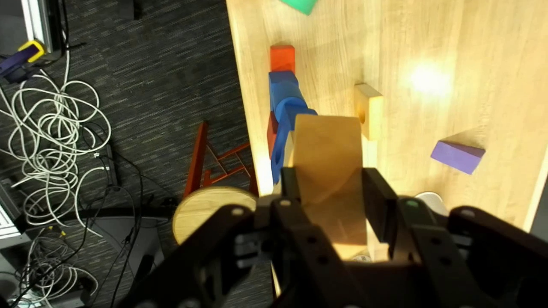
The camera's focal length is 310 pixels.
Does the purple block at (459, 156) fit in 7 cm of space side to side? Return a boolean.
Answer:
True
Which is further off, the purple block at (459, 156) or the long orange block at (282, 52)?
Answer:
The purple block.
